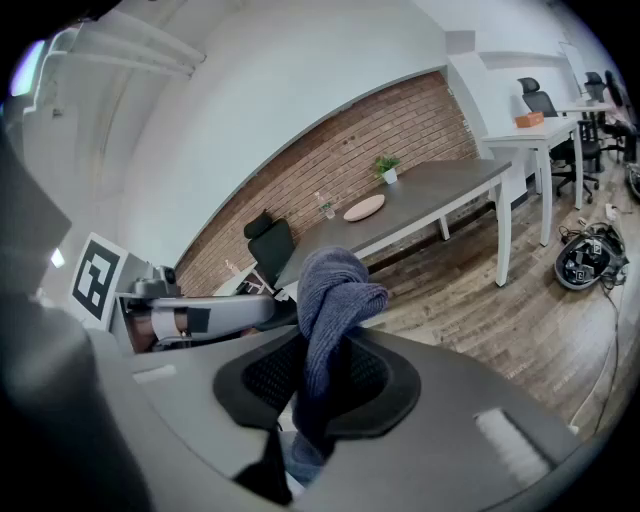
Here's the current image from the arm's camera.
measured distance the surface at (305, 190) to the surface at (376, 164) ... 62 centimeters
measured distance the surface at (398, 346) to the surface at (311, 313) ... 5 centimeters
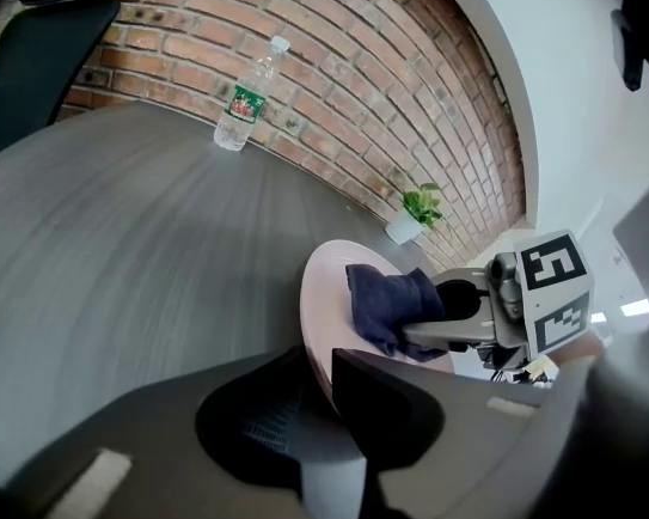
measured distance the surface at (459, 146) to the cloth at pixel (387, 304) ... 69 centimeters
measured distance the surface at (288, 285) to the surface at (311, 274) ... 3 centimeters
